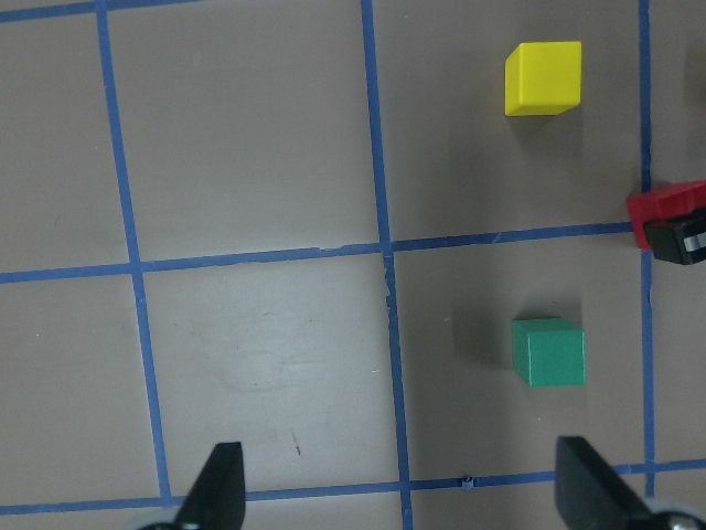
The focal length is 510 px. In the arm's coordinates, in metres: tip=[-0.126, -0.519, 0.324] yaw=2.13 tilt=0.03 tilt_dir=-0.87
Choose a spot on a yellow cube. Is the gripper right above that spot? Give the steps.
Yellow cube: pixel (543, 77)
Going straight down, the gripper lands at: (378, 289)
Error right in the picture ≈ 0.135 m
Error up in the picture ≈ 0.180 m
Picture right, in the arm's axes = (cos(yaw), sin(yaw)) = (cos(2.13), sin(2.13)) = (-0.531, 0.848)
Picture up, in the arm's axes = (-sin(yaw), cos(yaw)) = (-0.848, -0.531)
Move = error right × picture right + error up × picture up = 0.135 × (-0.531, 0.848) + 0.180 × (-0.848, -0.531) = (-0.224, 0.019) m
Target = tip + move = (-0.126, -0.519) + (-0.224, 0.019) = (-0.350, -0.500) m
Length of the move = √((-0.224)² + 0.019²) = 0.225 m
Lined up (within 0.02 m)? 0.225 ≥ 0.02, so no
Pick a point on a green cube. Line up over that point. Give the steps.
Green cube: pixel (551, 351)
Going straight down, the gripper lands at: (378, 289)
Error right in the picture ≈ 0.149 m
Error up in the picture ≈ -0.050 m
Picture right, in the arm's axes = (cos(yaw), sin(yaw)) = (cos(2.13), sin(2.13)) = (-0.531, 0.848)
Picture up, in the arm's axes = (-sin(yaw), cos(yaw)) = (-0.848, -0.531)
Move = error right × picture right + error up × picture up = 0.149 × (-0.531, 0.848) + (-0.050) × (-0.848, -0.531) = (-0.037, 0.153) m
Target = tip + move = (-0.126, -0.519) + (-0.037, 0.153) = (-0.163, -0.366) m
Length of the move = √((-0.037)² + 0.153²) = 0.157 m
Lined up before the move (within 0.02 m)? 0.157 ≥ 0.02, so no
